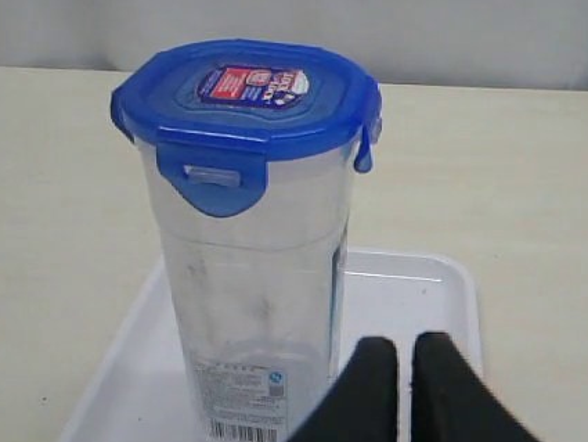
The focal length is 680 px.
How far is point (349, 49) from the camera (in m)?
0.71
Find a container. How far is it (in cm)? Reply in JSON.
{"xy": [253, 133], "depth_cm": 21.1}
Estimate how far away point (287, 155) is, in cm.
21.2
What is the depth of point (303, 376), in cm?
28.3
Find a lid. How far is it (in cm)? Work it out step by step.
Pixel: (226, 107)
Opposite edges: (156, 147), (370, 77)
Size in the image = √((370 − 156)² + (147 − 77)²) = 225 px
Actual size ≈ 8.0 cm
Depth = focal length × actual size ÷ size in the image = 680 × 8.0 ÷ 225 = 24.2 cm
